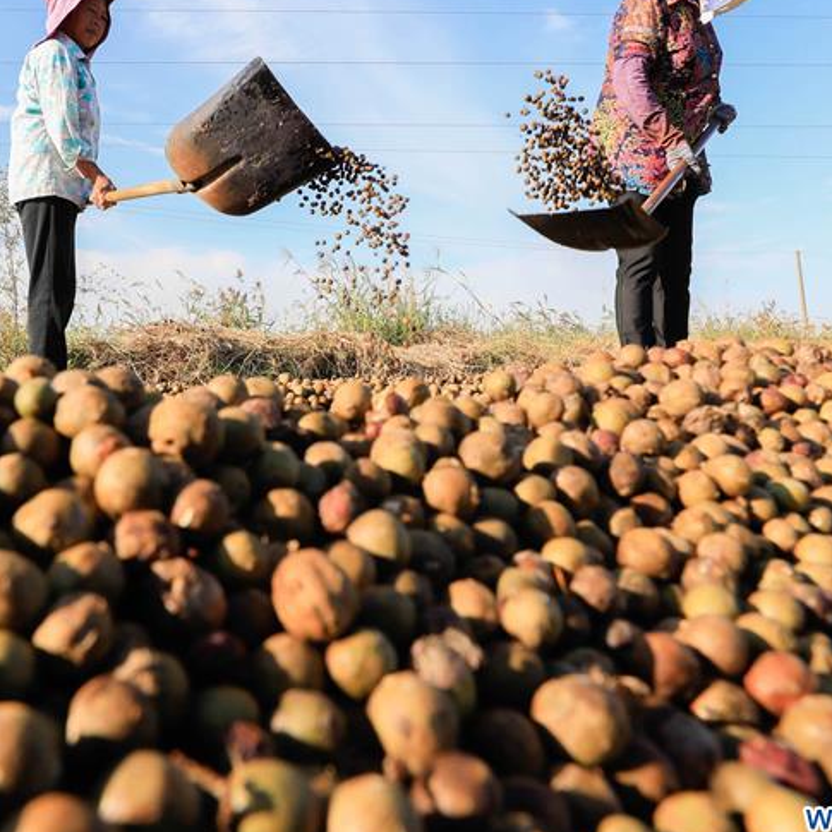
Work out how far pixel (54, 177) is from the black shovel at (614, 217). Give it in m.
Approximately 1.808 meters.
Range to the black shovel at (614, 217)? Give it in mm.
Approximately 3217 millimeters.
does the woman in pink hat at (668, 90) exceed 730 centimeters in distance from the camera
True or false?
False.
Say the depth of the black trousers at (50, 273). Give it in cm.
Approximately 358.7 centimeters.
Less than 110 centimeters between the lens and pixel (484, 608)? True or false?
False.
